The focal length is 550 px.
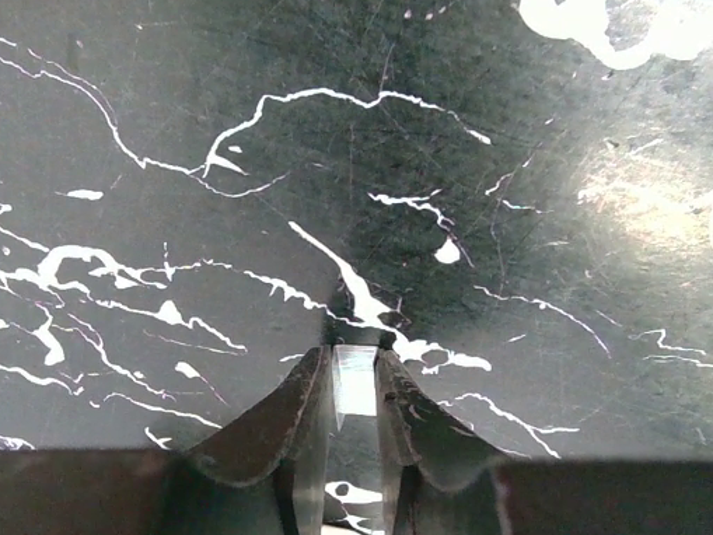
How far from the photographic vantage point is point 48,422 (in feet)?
0.646

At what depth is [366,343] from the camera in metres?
0.149

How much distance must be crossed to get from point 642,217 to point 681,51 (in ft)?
0.110

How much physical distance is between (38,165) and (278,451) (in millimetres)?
110

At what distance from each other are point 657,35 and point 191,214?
0.359 feet

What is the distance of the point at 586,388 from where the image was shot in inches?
5.59

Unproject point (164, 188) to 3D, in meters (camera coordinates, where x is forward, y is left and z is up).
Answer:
(0.139, 0.048, 0.020)

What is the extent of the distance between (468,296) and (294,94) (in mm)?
63

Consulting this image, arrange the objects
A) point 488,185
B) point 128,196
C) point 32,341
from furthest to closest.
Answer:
point 32,341, point 128,196, point 488,185

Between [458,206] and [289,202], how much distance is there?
0.133ft

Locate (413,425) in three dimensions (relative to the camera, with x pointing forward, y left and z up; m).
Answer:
(0.092, -0.010, -0.027)

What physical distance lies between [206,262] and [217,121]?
3.9cm

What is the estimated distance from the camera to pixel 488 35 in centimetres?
10.7

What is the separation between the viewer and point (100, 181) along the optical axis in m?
0.142

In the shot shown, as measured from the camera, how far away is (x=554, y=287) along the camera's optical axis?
13.0 centimetres

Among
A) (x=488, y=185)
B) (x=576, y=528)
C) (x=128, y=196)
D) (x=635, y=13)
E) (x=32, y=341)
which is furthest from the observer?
(x=32, y=341)

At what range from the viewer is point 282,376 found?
0.162m

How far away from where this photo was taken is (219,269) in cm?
14.8

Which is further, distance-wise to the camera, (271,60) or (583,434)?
(583,434)

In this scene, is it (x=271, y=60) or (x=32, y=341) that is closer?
(x=271, y=60)

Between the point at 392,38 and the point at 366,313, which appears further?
the point at 366,313

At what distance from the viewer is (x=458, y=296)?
136 millimetres

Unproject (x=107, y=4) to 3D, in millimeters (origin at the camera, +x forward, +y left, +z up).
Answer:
(119, 54, 57)
